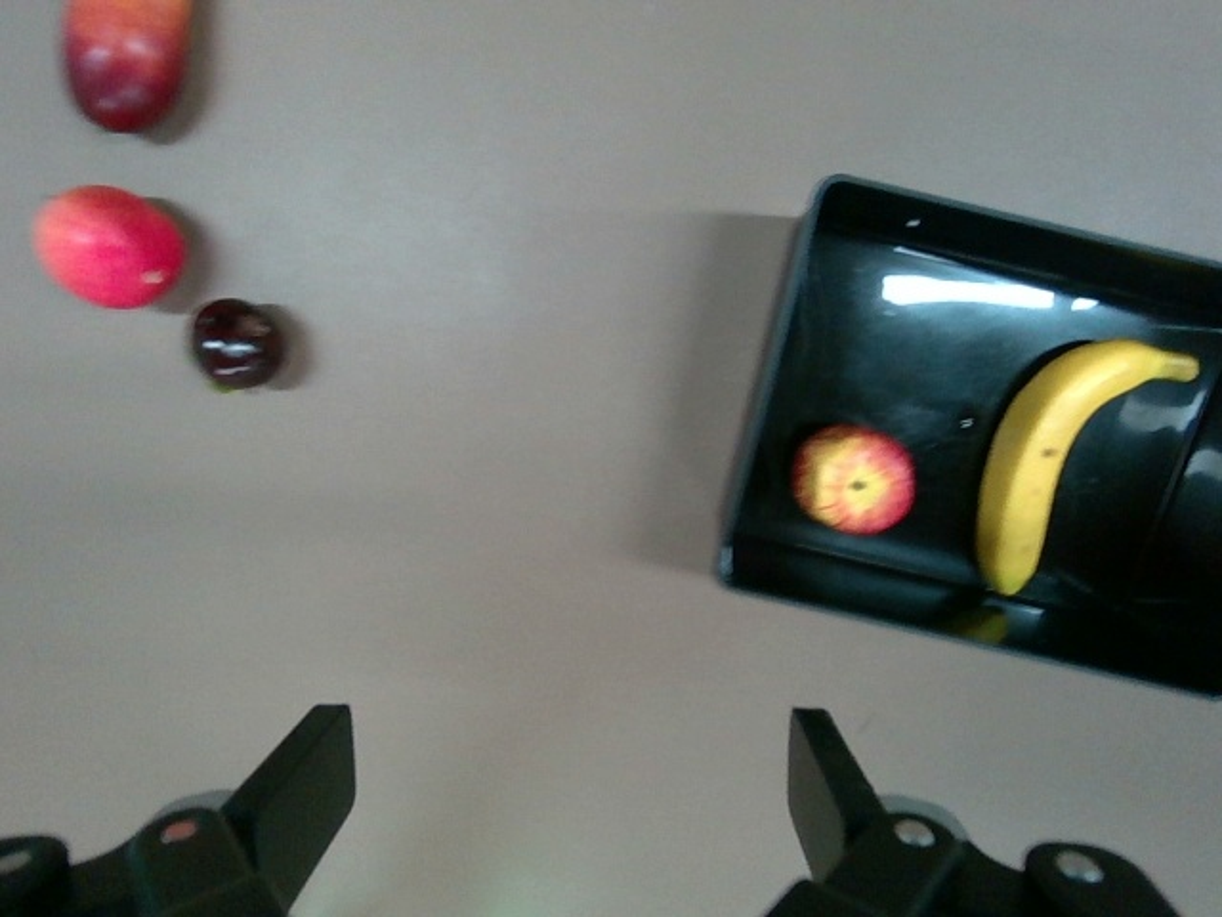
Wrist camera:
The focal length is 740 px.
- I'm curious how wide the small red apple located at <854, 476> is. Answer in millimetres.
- Something like 74 mm.
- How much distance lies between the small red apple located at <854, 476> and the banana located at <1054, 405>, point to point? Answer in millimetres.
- Somewhere around 140 mm.
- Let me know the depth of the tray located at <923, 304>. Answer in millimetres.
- I'd estimate 498 mm.
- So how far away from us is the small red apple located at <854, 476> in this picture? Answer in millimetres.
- 460 mm from the camera.
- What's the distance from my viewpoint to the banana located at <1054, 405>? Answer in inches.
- Its depth is about 18.5 in.
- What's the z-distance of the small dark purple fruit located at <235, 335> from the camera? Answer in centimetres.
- It's roughly 47.9 cm from the lens.
